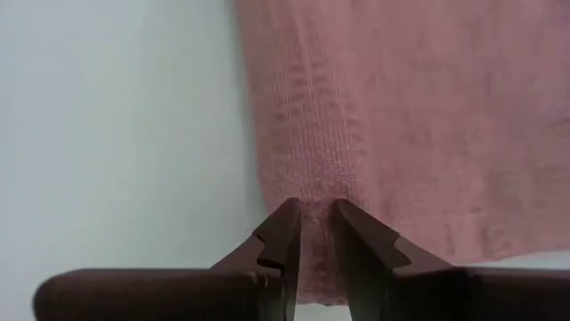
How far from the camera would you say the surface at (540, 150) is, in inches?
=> Estimated at 5.8 in.
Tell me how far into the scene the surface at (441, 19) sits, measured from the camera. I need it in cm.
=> The surface at (441, 19) sits about 14.8 cm away.
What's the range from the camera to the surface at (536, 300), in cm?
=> 3.5 cm or so.
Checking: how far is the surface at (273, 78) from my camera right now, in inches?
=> It's roughly 4.4 in from the lens.
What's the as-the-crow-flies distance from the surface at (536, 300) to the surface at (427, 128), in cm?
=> Just about 11.5 cm.
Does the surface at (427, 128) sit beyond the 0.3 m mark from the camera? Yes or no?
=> no
